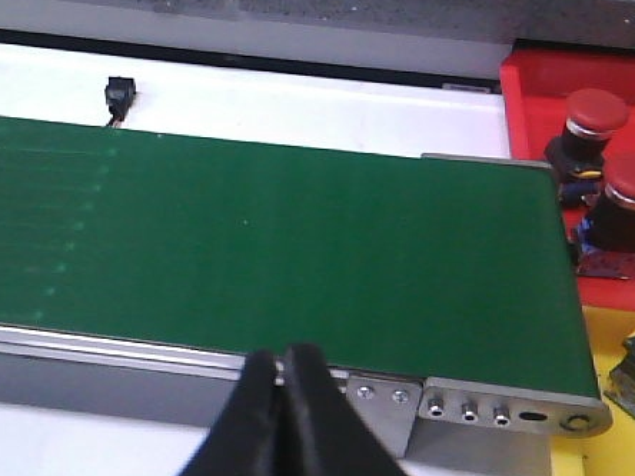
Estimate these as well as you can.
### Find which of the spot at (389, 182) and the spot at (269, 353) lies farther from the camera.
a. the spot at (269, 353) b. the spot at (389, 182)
b

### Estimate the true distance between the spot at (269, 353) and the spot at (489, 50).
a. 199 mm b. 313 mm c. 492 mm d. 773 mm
c

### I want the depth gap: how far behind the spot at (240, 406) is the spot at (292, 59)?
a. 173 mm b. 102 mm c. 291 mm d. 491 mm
d

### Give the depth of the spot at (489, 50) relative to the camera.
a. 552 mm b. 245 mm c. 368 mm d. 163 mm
a

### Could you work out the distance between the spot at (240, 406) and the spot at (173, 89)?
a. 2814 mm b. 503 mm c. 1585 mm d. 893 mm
b

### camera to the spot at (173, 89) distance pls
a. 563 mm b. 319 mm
a

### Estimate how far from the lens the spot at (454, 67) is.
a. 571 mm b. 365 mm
a

